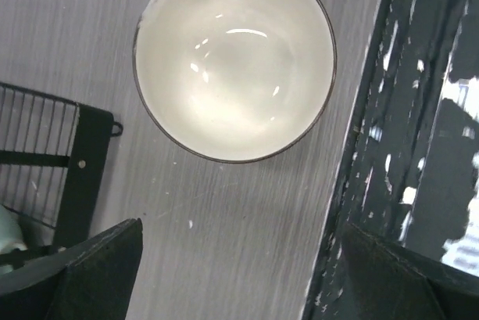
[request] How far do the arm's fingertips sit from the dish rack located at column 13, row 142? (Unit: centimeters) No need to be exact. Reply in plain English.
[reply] Approximately 44 centimetres.
